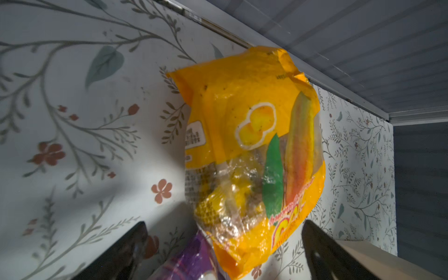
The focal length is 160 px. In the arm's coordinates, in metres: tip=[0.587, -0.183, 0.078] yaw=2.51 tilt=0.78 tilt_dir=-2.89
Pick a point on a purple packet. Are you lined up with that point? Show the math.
Purple packet: pixel (193, 264)
Going straight down, the gripper lands at: (218, 227)
Gap right in the picture ≈ -0.007 m
Gap up in the picture ≈ -0.028 m
Picture right, in the arm's axes = (cos(yaw), sin(yaw)) = (cos(2.51), sin(2.51)) = (-0.807, 0.590)
Picture up, in the arm's axes = (-sin(yaw), cos(yaw)) = (-0.590, -0.807)
Move = gap right × picture right + gap up × picture up = -0.007 × (-0.807, 0.590) + (-0.028) × (-0.590, -0.807) = (0.022, 0.018) m
Target = tip + move = (0.587, -0.183) + (0.022, 0.018) = (0.609, -0.165) m
Length of the move = √(0.022² + 0.018²) = 0.028 m
Lined up (within 0.02 m)? 0.028 ≥ 0.02, so no
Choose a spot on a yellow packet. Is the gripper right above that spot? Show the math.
Yellow packet: pixel (255, 164)
Going straight down, the gripper lands at: (218, 227)
Gap right in the picture ≈ 0.021 m
Gap up in the picture ≈ 0.037 m
Picture right, in the arm's axes = (cos(yaw), sin(yaw)) = (cos(2.51), sin(2.51)) = (-0.807, 0.590)
Picture up, in the arm's axes = (-sin(yaw), cos(yaw)) = (-0.590, -0.807)
Move = gap right × picture right + gap up × picture up = 0.021 × (-0.807, 0.590) + 0.037 × (-0.590, -0.807) = (-0.039, -0.017) m
Target = tip + move = (0.587, -0.183) + (-0.039, -0.017) = (0.548, -0.200) m
Length of the move = √((-0.039)² + (-0.017)²) = 0.043 m
Lined up (within 0.02 m)? 0.043 ≥ 0.02, so no
